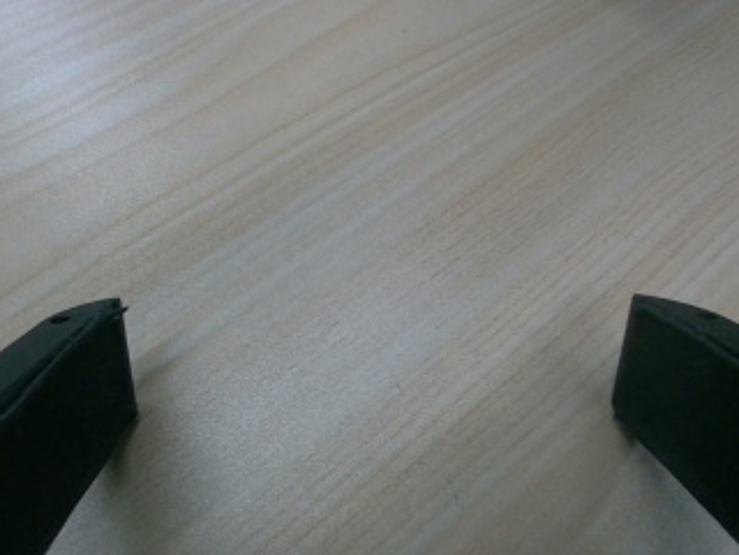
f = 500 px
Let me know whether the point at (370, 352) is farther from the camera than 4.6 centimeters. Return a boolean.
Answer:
True
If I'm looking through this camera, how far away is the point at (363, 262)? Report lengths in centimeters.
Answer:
11.3
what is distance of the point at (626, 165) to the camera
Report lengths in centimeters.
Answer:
13.2
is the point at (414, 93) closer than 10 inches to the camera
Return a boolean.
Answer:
True
